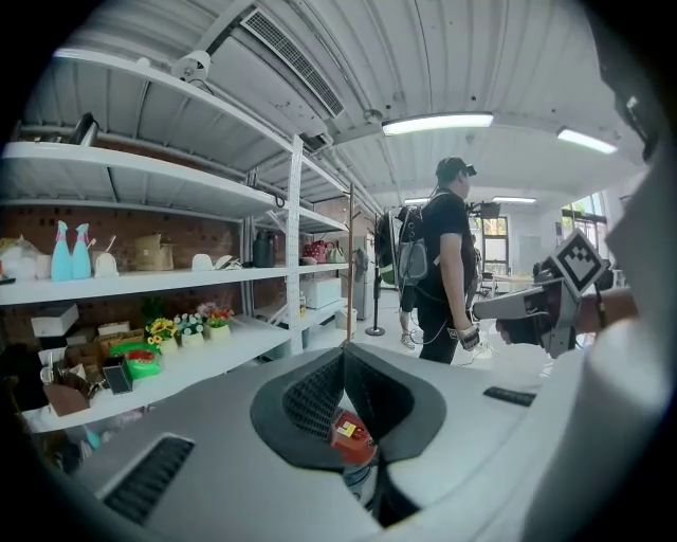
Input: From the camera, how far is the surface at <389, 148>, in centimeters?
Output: 214.1 centimeters
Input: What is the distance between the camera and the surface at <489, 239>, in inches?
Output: 163.4 inches
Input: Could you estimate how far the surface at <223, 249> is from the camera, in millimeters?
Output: 1157 millimeters
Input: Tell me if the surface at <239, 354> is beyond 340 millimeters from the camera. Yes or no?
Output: yes
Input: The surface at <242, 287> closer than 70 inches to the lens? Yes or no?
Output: yes
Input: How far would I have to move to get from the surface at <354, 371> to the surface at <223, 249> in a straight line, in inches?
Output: 57.8 inches
